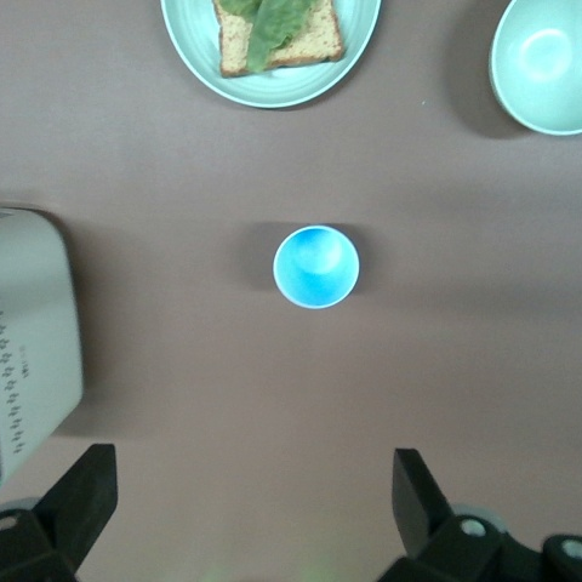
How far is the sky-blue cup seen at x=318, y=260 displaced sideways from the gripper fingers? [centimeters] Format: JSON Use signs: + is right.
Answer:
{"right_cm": 4.5}
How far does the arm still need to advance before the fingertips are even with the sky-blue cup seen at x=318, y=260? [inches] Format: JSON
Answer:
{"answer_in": 13.7}
